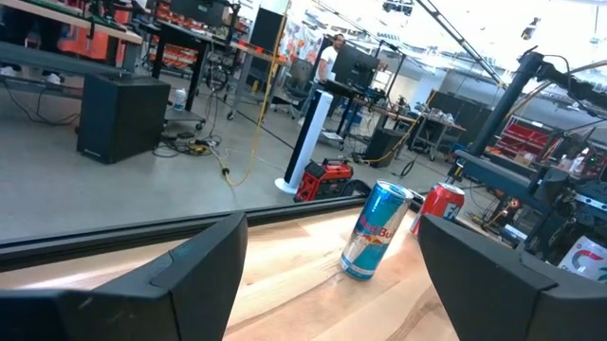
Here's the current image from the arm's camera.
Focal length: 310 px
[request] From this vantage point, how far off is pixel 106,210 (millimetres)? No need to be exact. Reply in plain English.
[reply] I'd say 1589 mm.
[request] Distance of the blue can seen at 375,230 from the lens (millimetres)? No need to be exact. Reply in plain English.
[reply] Depth: 392 mm.
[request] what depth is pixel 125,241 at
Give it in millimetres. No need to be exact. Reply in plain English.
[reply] Around 319 mm.
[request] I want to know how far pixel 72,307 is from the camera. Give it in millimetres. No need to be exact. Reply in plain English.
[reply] It's roughly 36 mm from the lens.
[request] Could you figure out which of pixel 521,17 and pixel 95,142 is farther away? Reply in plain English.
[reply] Pixel 521,17, it's more distant.
